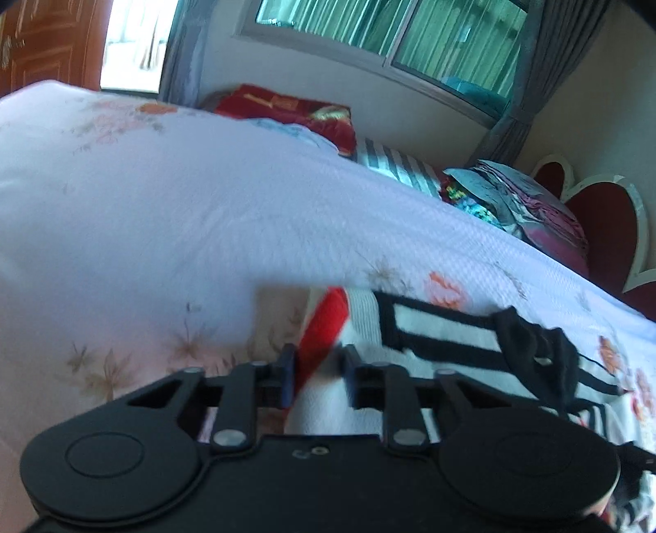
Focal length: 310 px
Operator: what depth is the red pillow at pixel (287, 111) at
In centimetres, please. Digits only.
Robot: 117.9
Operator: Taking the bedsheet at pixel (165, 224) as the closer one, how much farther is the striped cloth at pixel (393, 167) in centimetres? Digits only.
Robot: 111.3
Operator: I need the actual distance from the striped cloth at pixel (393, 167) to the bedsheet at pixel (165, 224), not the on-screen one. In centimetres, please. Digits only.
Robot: 128.8
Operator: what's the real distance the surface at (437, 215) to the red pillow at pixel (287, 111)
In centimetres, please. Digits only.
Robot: 108.6
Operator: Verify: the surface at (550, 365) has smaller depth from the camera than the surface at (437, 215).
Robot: yes
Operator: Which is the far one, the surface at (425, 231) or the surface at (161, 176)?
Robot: surface at (425, 231)
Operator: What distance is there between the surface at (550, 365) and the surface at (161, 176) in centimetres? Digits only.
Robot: 39.8
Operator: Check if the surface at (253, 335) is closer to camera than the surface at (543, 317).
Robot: yes
